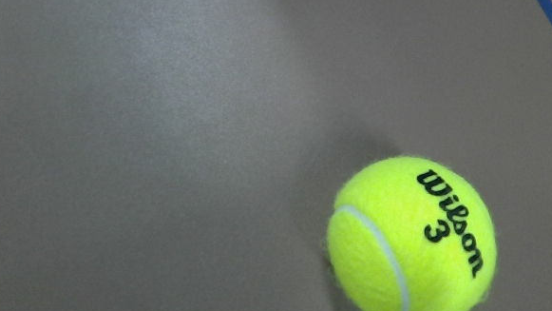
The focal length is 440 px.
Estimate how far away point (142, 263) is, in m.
0.197
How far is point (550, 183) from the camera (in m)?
0.242
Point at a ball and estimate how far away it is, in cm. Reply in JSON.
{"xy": [413, 246], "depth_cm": 16.0}
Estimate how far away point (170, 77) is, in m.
0.233
